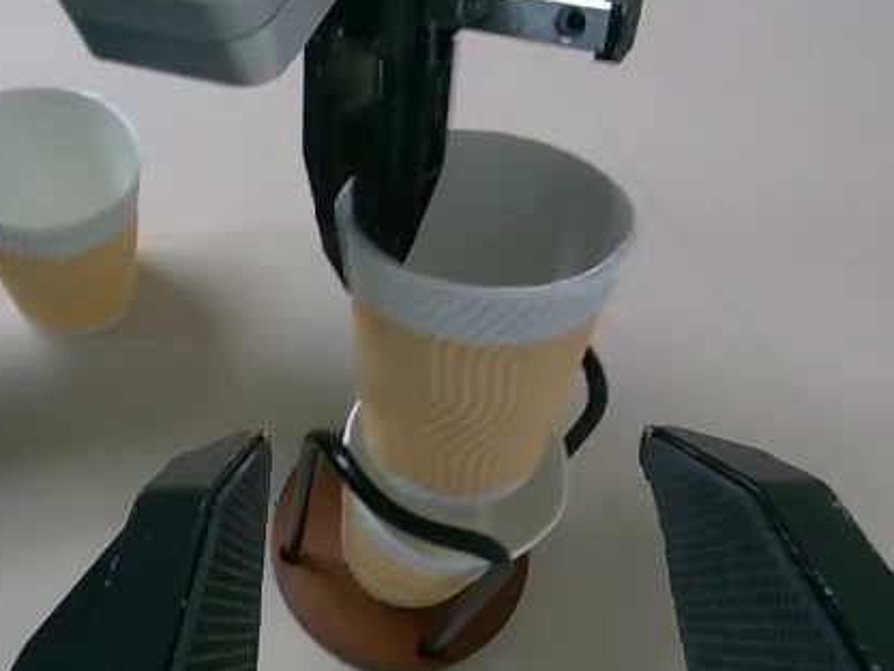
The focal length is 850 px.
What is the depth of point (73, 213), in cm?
38.8
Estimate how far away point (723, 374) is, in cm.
40.9
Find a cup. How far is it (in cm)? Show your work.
Position in the image: (39, 166)
Edges: (38, 88), (38, 322)
Size in the image = 322 - 88 = 234 px
True size ≈ 10.0 cm
Depth = focal length × true size / size in the image = 850 × 10.0 / 234 = 36.3 cm
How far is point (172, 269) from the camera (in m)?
0.406
